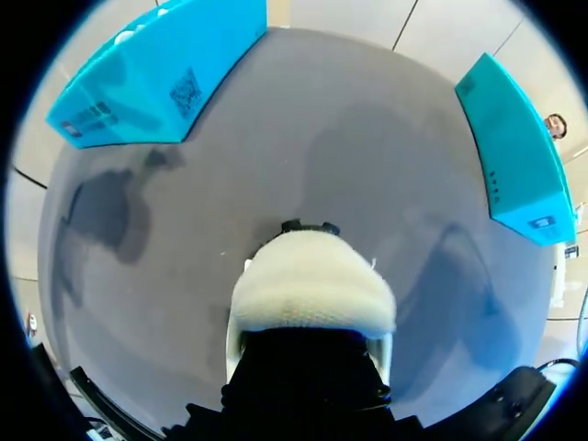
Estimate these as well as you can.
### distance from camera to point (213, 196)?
6.2 inches.

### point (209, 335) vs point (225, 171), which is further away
Point (225, 171).

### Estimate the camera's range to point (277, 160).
6.7 inches.

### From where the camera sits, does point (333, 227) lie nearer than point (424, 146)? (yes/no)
Yes.

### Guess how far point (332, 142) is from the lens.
7.0 inches.

